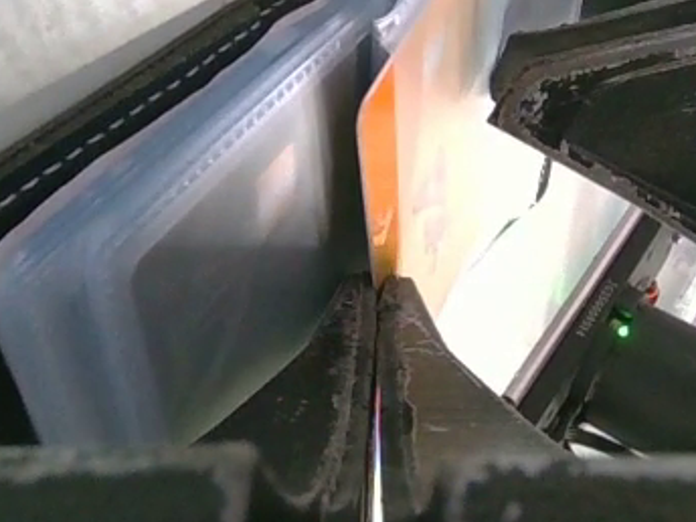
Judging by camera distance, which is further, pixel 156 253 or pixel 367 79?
pixel 367 79

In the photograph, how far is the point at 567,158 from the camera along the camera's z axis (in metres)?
0.16

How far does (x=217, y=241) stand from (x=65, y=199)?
0.069 ft

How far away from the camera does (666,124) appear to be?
152mm

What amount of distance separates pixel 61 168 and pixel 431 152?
0.254 ft

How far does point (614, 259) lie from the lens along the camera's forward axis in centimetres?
39.0

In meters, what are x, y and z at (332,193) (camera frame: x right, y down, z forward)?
(-0.002, -0.010, 0.129)

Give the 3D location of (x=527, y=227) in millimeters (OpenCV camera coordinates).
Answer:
(54, -10, 260)

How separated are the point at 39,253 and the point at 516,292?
21.2 centimetres

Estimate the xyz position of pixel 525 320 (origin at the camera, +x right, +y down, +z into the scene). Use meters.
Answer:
(0.064, 0.021, 0.311)

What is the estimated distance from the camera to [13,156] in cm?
8.9

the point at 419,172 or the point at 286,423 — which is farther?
the point at 419,172

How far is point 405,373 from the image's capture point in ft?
0.32

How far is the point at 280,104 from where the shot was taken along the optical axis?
107 millimetres

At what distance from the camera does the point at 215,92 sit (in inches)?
4.06

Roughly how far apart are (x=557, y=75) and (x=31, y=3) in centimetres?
9.6

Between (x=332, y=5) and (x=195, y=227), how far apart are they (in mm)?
38

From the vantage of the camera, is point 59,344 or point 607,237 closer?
point 59,344

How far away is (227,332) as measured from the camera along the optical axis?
118mm

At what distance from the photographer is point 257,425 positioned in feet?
0.28

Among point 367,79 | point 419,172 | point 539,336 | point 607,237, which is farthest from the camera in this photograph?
point 607,237

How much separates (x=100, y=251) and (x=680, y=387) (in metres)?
0.33

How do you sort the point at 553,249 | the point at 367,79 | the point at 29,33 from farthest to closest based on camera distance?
the point at 553,249, the point at 367,79, the point at 29,33
